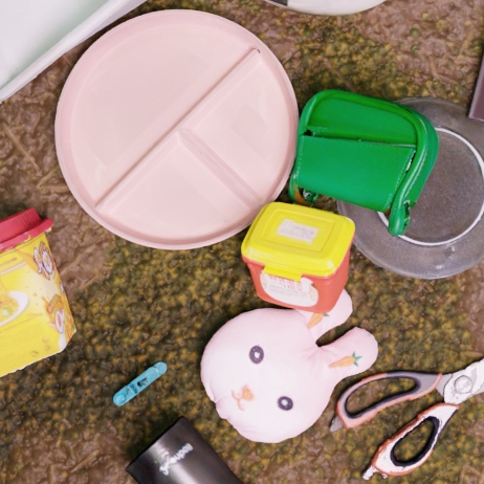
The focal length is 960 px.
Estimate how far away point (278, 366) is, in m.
0.863
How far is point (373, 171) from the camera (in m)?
0.857
